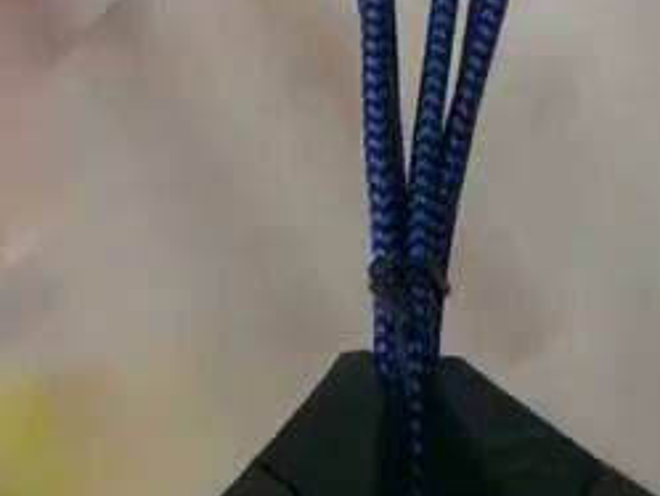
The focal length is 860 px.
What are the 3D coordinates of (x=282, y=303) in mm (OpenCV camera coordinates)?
(-12, 14, 212)

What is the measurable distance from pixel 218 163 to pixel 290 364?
0.057 meters

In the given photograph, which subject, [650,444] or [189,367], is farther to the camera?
[189,367]

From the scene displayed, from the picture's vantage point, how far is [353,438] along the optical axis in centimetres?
7.9

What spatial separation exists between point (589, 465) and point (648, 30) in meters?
0.125

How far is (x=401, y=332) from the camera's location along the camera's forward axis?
101 mm

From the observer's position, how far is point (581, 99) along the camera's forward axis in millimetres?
180

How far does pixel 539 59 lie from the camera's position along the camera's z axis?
7.29 inches

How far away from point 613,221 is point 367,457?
0.378 feet

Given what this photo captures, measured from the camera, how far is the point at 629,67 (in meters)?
0.176

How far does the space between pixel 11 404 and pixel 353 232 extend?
0.123 m

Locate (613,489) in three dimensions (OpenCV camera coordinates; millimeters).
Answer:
(23, 20, 70)

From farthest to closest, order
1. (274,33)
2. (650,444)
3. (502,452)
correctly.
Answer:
(274,33) > (650,444) > (502,452)

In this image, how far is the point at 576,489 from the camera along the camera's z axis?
0.070 meters

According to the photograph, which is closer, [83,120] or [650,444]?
[650,444]

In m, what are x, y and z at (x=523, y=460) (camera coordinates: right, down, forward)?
(0.017, 0.019, 0.075)

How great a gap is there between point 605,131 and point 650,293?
1.35 inches

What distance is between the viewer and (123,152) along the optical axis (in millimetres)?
244

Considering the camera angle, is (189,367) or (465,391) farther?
(189,367)

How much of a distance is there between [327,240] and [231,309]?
32 mm

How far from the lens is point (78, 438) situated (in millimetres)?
241

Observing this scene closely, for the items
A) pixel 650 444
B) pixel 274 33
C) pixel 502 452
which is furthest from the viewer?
pixel 274 33

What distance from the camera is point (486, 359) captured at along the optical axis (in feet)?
0.606
